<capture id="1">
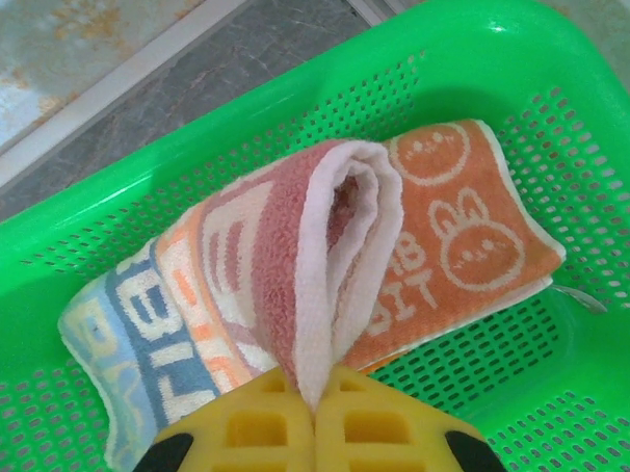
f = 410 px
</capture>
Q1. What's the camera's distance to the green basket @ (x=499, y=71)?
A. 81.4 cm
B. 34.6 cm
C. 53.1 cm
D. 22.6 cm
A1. D

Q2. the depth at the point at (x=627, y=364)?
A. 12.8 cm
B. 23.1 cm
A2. B

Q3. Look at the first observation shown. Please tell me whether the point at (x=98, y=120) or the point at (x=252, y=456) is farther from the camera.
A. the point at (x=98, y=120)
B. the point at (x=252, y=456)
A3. A

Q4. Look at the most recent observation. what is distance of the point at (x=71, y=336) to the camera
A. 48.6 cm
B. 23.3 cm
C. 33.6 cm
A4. B

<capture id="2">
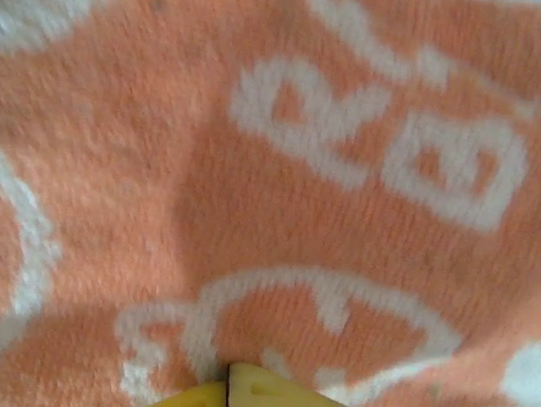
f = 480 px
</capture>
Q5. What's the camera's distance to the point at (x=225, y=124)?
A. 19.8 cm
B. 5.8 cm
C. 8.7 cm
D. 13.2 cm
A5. C

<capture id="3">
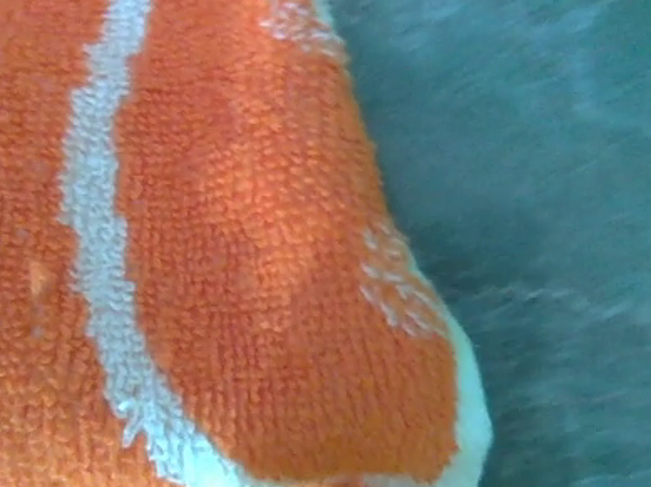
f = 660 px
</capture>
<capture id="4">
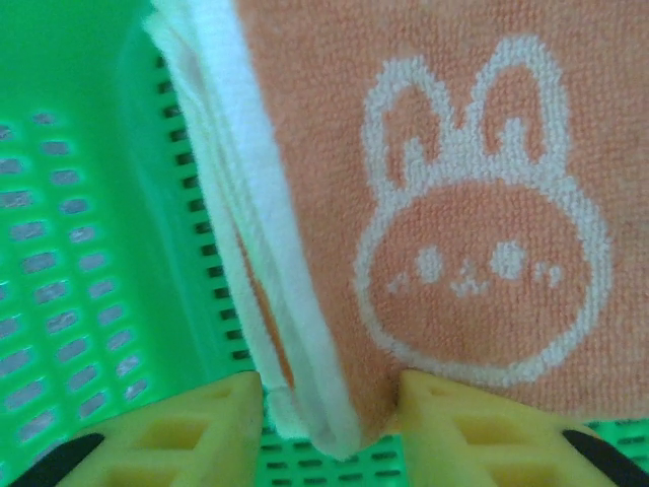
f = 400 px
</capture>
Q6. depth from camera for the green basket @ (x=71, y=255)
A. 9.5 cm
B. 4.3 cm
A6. A

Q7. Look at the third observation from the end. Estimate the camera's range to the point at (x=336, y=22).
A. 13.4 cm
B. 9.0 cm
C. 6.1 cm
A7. B

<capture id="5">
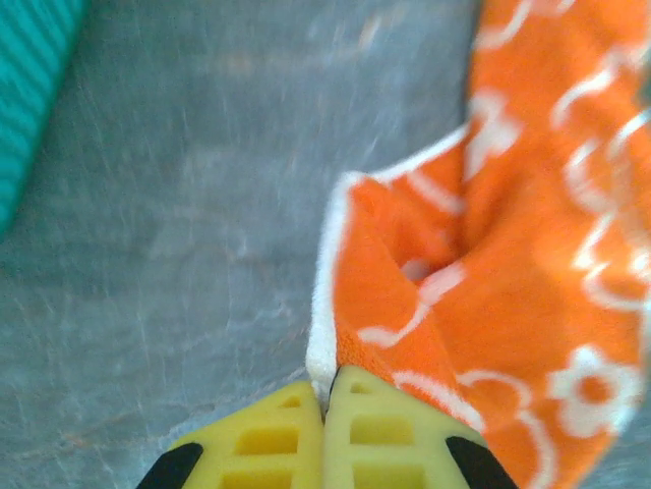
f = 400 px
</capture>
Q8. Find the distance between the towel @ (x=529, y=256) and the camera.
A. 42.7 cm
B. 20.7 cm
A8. B

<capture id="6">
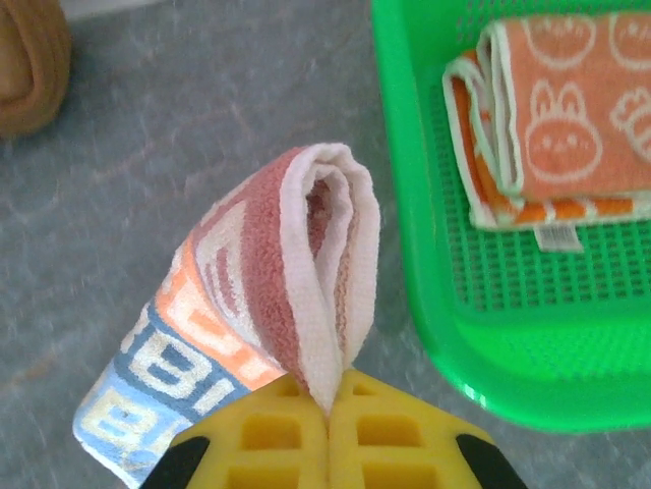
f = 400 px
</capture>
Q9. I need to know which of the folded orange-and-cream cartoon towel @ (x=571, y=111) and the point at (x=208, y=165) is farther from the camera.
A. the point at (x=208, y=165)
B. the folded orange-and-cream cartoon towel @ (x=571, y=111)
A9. A

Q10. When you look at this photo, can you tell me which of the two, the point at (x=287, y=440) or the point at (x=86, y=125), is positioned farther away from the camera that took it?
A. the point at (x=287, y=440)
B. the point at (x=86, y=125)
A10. B

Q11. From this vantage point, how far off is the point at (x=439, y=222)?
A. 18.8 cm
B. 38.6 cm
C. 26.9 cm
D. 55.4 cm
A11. C

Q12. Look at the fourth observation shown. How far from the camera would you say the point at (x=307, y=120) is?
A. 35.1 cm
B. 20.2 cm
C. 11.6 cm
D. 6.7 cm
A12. D

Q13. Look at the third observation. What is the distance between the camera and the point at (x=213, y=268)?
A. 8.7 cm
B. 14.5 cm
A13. A

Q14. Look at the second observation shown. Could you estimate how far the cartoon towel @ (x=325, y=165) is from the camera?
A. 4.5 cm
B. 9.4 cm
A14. B

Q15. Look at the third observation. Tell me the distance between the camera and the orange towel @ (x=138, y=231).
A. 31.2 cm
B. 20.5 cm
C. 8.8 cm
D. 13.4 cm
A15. C

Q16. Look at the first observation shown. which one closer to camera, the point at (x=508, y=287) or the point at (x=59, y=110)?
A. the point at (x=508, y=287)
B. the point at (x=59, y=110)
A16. A

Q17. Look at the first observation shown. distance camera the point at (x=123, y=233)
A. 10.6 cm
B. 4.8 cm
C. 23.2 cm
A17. C

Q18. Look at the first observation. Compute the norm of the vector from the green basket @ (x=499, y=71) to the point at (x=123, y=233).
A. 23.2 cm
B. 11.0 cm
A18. A

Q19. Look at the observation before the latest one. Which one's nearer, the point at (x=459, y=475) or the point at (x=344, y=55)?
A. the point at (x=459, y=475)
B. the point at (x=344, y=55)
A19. A

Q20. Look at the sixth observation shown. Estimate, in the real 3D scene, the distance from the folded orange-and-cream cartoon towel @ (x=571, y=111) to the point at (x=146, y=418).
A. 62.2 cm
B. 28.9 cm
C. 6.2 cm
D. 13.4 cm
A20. B

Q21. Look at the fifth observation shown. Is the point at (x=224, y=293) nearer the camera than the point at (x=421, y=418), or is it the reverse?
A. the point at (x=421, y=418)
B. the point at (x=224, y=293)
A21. A

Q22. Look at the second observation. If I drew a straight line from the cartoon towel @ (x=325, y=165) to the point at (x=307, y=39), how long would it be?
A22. 2.3 cm

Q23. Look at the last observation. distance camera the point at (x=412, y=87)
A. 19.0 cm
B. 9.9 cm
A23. A

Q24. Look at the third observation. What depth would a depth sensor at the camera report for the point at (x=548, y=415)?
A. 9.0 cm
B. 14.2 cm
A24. A

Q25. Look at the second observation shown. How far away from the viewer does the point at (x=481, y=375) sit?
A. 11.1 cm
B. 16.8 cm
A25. A

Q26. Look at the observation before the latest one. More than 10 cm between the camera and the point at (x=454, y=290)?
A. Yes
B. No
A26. A

